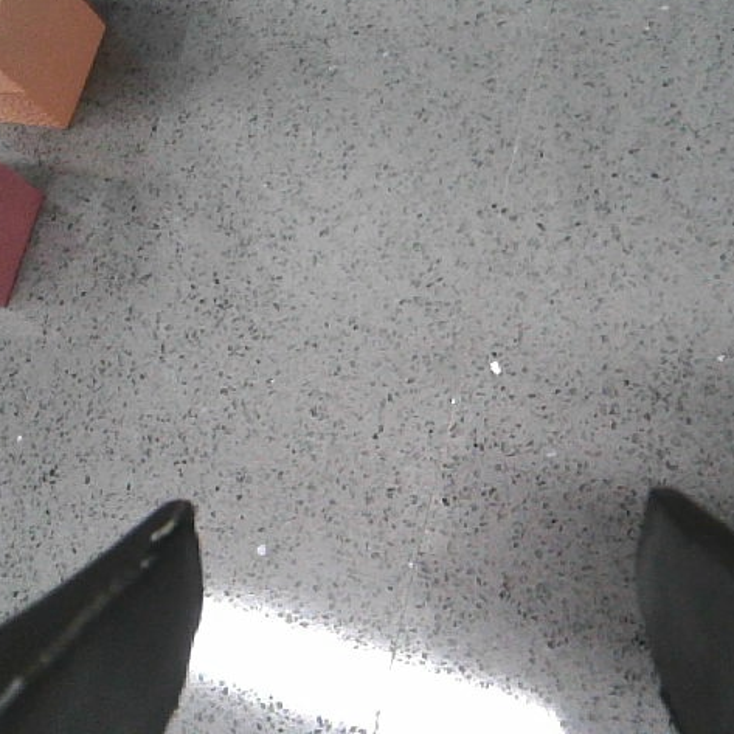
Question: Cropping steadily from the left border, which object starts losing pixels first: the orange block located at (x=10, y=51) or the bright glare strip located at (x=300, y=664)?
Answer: the orange block

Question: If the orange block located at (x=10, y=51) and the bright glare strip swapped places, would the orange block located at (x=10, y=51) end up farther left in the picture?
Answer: no

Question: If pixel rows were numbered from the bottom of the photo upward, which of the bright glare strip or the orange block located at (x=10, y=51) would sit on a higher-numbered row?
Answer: the orange block

